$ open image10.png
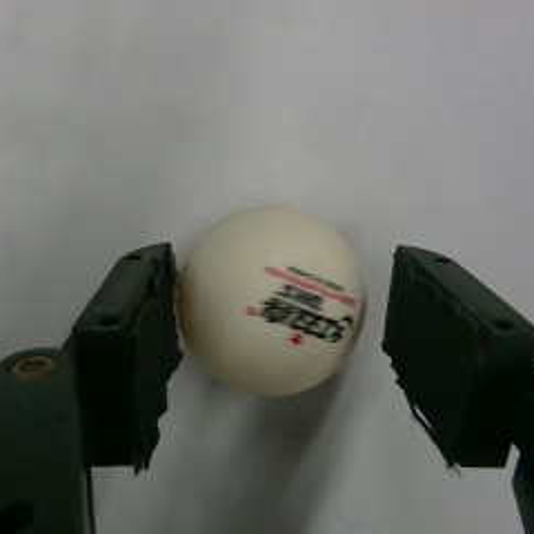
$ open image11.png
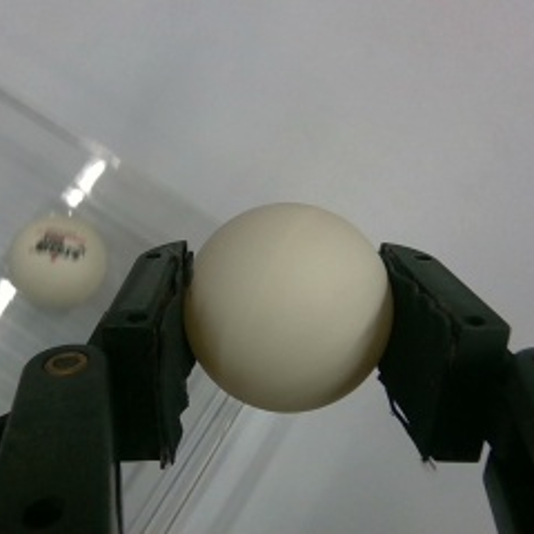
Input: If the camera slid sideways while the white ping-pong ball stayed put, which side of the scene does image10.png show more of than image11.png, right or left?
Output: Left.
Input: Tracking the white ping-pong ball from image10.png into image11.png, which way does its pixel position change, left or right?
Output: Left.
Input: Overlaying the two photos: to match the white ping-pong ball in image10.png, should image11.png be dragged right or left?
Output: Right.
